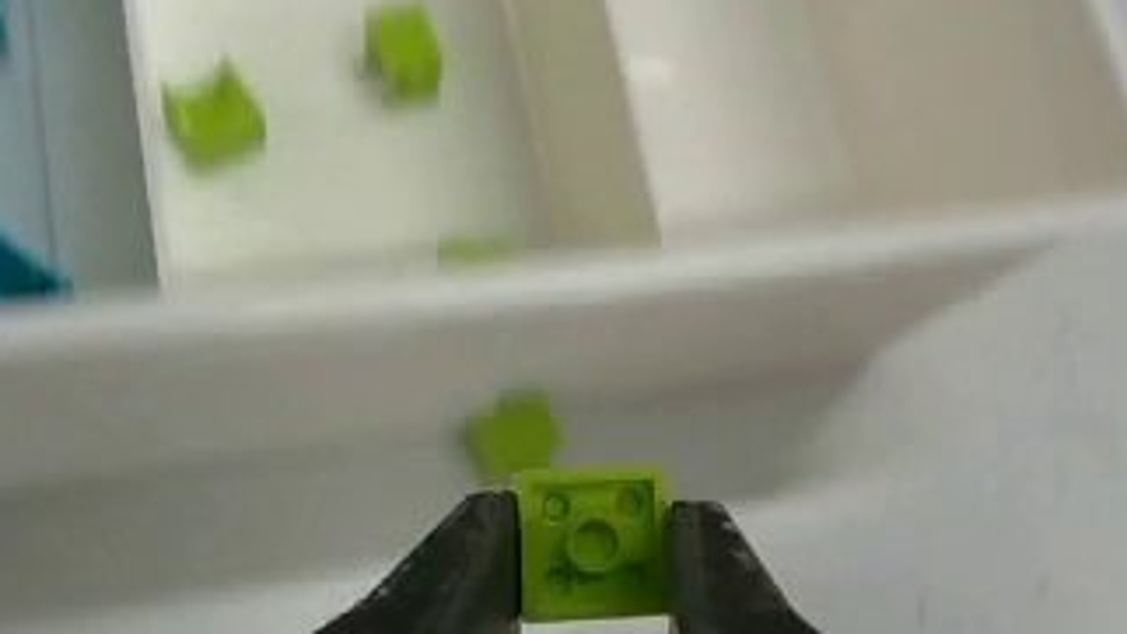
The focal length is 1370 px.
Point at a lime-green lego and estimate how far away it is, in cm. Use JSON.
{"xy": [596, 562], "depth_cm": 14.4}
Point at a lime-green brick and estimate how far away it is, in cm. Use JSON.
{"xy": [400, 36], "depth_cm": 30.1}
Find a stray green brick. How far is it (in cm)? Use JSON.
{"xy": [509, 439], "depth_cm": 28.3}
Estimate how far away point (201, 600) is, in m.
0.271
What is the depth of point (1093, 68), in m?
0.260
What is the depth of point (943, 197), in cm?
30.8
